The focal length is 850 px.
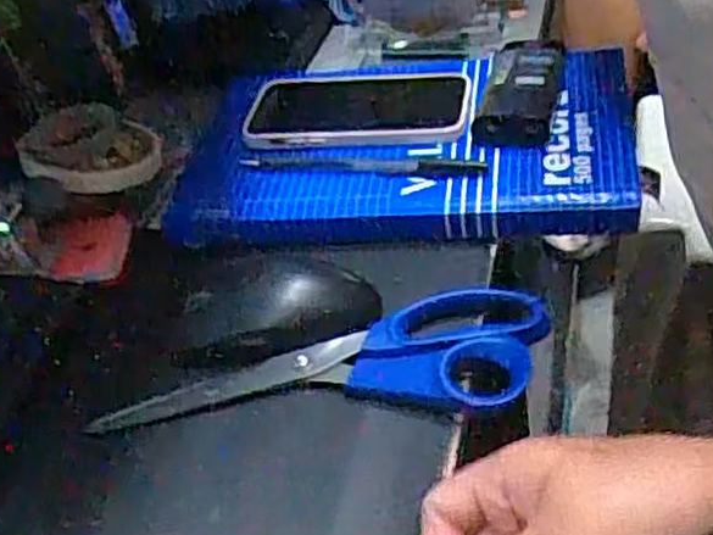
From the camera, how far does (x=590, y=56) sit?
57.1 centimetres

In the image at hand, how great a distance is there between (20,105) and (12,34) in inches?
2.52

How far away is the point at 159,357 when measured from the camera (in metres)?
0.465

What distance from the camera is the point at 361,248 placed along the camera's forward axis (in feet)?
1.691

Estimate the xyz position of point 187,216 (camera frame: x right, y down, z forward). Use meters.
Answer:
(-0.103, -0.029, 0.553)

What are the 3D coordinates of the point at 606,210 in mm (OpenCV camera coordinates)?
(144, -32, 482)

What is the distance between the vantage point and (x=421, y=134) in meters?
0.544

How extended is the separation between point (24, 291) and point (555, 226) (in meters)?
0.313

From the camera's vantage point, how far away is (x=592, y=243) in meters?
0.486

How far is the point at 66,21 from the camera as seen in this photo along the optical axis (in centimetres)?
65.4

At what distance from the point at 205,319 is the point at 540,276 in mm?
193

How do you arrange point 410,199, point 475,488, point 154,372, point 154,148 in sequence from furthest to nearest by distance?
point 154,148 > point 410,199 > point 154,372 > point 475,488

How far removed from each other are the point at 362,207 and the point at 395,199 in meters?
0.020

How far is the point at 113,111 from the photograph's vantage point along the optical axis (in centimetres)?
61.3

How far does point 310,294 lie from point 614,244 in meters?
0.176

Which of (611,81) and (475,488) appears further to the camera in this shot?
(611,81)

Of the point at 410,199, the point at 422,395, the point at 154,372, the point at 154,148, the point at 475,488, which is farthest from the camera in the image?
the point at 154,148

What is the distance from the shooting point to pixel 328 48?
2.435ft

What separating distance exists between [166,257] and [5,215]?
0.310 feet

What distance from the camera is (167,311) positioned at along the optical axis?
0.488m

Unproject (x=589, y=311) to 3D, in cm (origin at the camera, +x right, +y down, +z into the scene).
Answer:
(13.8, 2.6, 49.0)

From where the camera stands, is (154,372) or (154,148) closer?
(154,372)

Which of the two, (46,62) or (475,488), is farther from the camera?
(46,62)
